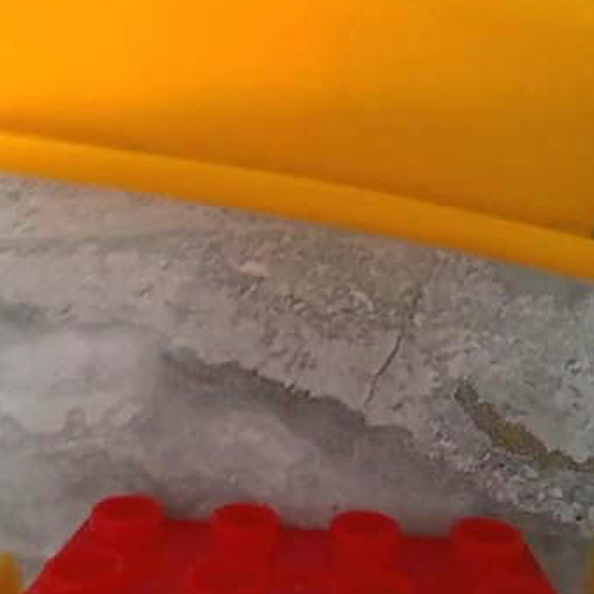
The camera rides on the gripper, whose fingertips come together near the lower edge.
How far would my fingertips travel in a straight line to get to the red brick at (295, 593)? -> That's about 15mm.
